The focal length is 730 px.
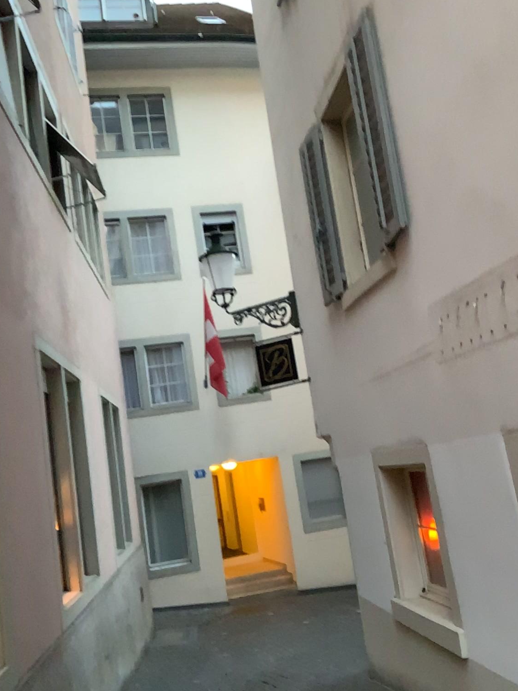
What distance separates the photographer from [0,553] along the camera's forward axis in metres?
4.21

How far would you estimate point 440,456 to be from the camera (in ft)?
15.2

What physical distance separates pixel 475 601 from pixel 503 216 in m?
2.33

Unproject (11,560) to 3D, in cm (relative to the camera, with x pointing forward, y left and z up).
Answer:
(435, 145, -126)

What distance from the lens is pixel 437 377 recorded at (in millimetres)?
4485

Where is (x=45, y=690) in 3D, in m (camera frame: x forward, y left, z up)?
(4.59, 1.32, -2.13)

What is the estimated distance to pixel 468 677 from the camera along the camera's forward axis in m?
4.58

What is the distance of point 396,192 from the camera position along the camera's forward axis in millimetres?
4763

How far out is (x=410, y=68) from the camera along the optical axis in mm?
4374

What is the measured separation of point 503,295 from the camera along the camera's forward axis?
11.8ft

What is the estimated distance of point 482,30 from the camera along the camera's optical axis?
347 cm

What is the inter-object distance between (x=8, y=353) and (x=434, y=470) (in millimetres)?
2899

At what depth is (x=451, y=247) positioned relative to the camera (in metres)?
4.11

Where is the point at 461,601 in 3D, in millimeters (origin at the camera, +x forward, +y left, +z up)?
(4580, -1258, -1586)
